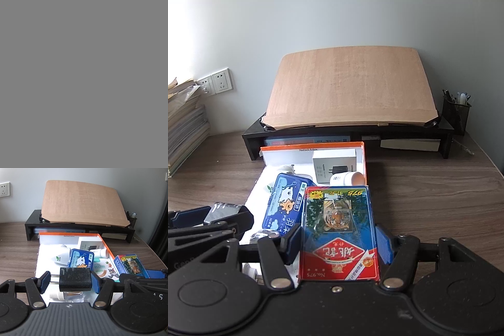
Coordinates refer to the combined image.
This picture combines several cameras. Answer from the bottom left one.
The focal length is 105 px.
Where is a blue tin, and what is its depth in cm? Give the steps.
Pixel: (81, 260)
Edge pixels: (69, 257), (93, 260)
Apparent size = sqrt((93 - 69)^2 + (260 - 257)^2) = 24 px
Real size ≈ 5.9 cm
Distance from the camera = focal length * real size / apparent size = 105 * 5.9 / 24 = 25.8 cm
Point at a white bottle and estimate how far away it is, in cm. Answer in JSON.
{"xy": [100, 252], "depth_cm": 31.2}
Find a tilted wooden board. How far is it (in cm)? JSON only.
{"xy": [83, 203], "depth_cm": 42.5}
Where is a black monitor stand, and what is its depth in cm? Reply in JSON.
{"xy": [80, 226], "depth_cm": 39.7}
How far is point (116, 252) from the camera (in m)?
0.396
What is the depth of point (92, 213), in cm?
41.2
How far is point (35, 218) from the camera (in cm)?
41.2
